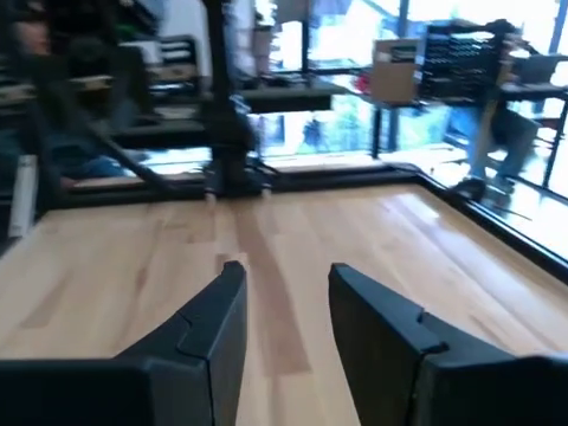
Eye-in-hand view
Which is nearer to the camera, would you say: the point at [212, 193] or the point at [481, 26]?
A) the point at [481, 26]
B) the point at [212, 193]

B

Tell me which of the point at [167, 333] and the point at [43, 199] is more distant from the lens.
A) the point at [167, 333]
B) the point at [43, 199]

B

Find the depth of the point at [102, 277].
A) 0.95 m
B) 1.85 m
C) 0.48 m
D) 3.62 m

C

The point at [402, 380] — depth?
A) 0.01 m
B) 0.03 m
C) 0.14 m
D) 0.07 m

D

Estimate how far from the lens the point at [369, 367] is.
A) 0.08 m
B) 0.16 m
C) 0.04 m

A

